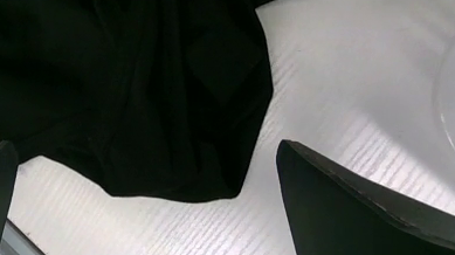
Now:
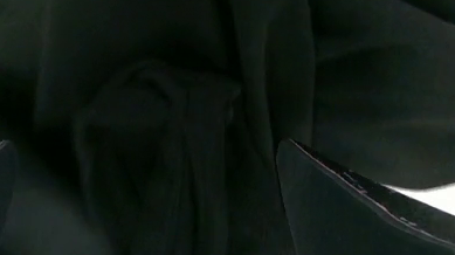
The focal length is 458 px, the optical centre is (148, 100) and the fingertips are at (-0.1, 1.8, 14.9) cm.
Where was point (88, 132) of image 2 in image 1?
out of view
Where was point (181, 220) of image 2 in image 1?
[149, 3]
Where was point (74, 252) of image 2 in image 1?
[92, 48]
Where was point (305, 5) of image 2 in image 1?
out of view
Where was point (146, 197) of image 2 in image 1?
[130, 5]
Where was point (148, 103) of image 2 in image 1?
out of view
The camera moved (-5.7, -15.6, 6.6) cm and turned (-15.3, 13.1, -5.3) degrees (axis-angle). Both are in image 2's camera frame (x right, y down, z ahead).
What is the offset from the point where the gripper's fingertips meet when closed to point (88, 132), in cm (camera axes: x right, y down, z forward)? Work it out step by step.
Match in image 1: out of view, so can't triangulate
Depth by eye ≈ 14.9 cm
Right of the camera = (x − centre x) × depth / focal length = (88 − 148) × 14.9 / 458 = -2.0 cm
Down from the camera = (y − centre y) × depth / focal length = (132 − 100) × 14.9 / 458 = 1.0 cm
Offset = (right, down, depth) − fingertips = (-2.0, 1.0, 14.9) − (-0.1, 1.8, 14.9) = (-1.9, -0.8, 0.0) cm
Between the fingers? maybe
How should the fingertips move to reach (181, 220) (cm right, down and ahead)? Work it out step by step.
Match in image 1: (149, 3)
Lens distortion: small
Corrected for the turn = (149, 3) rotated by (15.3, -13.1, 5.3) degrees = (53, -145)
Parallax in y = -145 − 220 = -365 px
Pixels from centre = -145 − 100 = -245 px
Depth = (focal length × move down − pixels from centre × move ahead) / parallax = (458 × (-15.6) − (-245) × 6.6) / (-365) = (-7144.8 − (-1617)) / (-365) = -5527.8 / (-365) = 15.1 cm
Right of the camera = (x − centre x) × depth / focal length = (181 − 148) × 15.1 / 458 = 1.1 cm
Down from the camera = (y − centre y) × depth / focal length = (220 − 100) × 15.1 / 458 = 4.0 cm
Offset = (right, down, depth) − fingertips = (1.1, 4.0, 15.1) − (-0.1, 1.8, 14.9) = (1.2, 2.2, 0.2) cm
Between the fingers? maybe
